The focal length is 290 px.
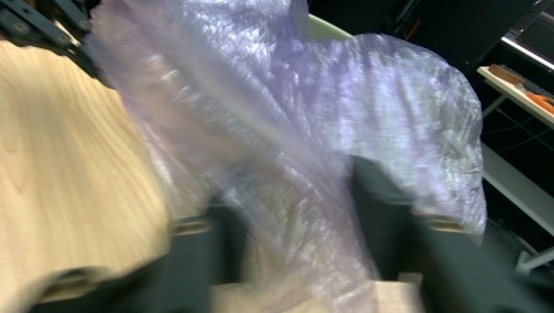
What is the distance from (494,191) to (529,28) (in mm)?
979

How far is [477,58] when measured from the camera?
1350 mm

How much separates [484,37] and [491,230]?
1.16m

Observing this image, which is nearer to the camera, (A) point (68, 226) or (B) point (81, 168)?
(A) point (68, 226)

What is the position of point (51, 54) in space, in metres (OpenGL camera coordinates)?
(-0.304, 0.139, -0.381)

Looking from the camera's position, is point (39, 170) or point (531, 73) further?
point (531, 73)

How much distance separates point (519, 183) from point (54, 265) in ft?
6.75

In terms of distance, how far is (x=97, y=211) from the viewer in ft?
0.86

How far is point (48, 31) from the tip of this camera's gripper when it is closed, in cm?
20.6

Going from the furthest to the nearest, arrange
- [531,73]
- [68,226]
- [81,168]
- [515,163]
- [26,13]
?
[515,163]
[531,73]
[81,168]
[68,226]
[26,13]

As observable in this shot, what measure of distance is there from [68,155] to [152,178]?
84 mm

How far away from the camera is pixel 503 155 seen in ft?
5.53

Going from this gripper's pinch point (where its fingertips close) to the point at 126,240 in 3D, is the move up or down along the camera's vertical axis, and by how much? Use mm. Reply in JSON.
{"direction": "down", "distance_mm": 70}

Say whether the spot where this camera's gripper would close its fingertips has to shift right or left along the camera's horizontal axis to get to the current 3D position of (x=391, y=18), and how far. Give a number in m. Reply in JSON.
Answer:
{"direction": "right", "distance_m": 0.723}

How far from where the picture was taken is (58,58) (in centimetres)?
38.0

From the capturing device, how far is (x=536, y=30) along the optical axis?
4.542ft

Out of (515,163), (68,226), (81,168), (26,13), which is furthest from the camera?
(515,163)

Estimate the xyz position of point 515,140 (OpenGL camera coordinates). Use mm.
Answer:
(1382, 95, -1630)

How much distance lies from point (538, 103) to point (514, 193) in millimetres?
659

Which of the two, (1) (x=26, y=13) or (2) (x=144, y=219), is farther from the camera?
(2) (x=144, y=219)

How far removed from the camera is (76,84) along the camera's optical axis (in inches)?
14.22

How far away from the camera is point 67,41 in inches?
7.90

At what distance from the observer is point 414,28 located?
1.78 metres

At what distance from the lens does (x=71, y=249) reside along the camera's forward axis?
0.23 metres

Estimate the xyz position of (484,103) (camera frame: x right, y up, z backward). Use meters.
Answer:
(1.146, 0.292, -1.555)

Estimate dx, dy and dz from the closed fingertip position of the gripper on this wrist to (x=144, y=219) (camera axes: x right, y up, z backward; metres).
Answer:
(-0.137, -0.055, -0.163)
